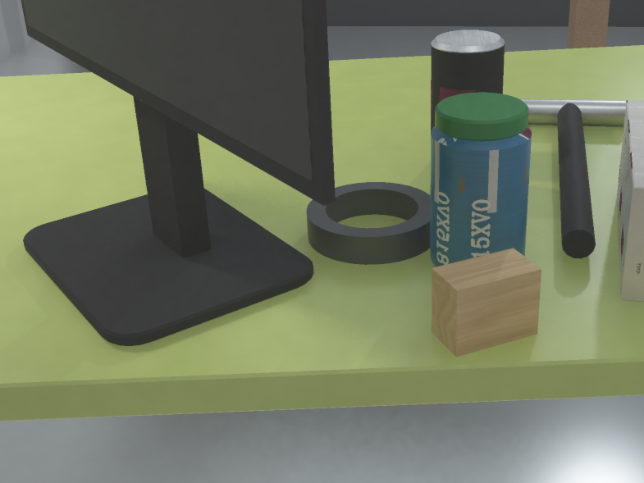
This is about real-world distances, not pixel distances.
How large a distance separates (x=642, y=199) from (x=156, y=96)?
33.8 cm

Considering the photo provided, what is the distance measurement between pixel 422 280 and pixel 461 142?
113 mm

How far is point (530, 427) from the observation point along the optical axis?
1.60m

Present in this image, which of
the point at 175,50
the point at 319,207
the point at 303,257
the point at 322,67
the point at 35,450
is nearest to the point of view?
the point at 322,67

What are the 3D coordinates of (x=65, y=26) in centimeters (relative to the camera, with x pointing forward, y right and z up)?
(76.9, -21.3, 17.8)

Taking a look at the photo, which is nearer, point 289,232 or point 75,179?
point 289,232

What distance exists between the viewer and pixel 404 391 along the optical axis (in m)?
0.60

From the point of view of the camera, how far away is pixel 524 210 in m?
0.67

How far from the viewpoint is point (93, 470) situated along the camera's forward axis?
1.56 metres

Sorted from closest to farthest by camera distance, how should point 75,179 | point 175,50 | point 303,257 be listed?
point 175,50 → point 303,257 → point 75,179

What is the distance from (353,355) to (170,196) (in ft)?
0.66

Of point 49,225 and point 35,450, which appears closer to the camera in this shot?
point 49,225

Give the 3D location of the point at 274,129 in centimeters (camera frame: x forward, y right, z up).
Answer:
(51.4, -2.6, 6.2)

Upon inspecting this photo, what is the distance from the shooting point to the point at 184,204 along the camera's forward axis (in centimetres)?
70.7

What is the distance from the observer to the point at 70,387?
0.60 metres

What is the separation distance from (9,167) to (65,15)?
24.0 centimetres

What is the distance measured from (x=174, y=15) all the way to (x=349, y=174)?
1.097ft

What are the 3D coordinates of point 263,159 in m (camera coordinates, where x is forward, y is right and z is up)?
(0.537, -0.034, 0.047)

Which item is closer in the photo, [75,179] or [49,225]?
[49,225]

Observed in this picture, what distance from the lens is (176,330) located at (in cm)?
64.3

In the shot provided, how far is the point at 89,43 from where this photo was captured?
72.9 centimetres

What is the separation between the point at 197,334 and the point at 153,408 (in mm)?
62

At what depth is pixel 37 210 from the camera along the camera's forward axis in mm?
846
